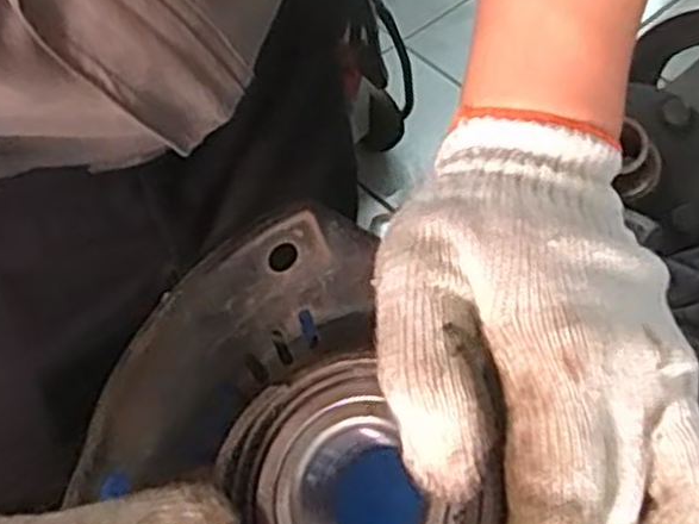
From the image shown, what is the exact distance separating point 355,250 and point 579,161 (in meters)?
0.084

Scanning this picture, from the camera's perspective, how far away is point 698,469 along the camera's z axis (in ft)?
0.817

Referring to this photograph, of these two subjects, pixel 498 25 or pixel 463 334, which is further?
pixel 498 25

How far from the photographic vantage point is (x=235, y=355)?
31.3 centimetres

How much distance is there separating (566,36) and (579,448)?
0.124m

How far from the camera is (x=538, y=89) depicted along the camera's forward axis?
0.269 metres

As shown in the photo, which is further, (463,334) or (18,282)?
(18,282)

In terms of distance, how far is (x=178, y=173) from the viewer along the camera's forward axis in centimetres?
49.0

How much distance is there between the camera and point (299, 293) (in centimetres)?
31.1

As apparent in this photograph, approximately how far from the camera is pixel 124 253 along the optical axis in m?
0.503

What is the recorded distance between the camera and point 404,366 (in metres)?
0.234

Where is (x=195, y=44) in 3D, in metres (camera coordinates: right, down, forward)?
(-0.053, -0.077, 0.306)

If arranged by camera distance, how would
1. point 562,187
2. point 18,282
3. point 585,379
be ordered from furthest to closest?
1. point 18,282
2. point 562,187
3. point 585,379

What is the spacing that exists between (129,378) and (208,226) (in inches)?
9.03

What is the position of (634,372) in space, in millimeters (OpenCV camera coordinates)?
(80, 30, 241)

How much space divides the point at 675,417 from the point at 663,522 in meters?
0.029

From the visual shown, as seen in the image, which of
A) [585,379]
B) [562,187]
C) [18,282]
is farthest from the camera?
[18,282]

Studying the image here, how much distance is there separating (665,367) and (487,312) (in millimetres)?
54

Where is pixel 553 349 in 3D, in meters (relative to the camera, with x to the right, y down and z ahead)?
(0.055, 0.023, 0.232)

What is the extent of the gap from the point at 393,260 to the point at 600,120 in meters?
0.087

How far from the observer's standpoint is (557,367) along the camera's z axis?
23.1cm

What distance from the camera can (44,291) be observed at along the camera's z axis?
0.493 metres
